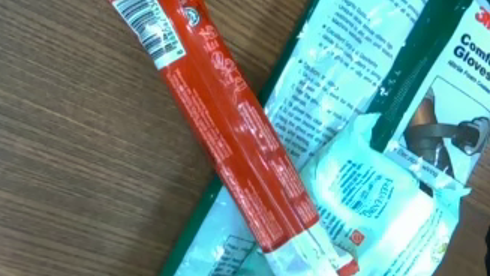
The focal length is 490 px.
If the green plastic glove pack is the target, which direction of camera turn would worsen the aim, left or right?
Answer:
left
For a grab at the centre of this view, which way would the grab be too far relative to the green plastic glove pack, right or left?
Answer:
left
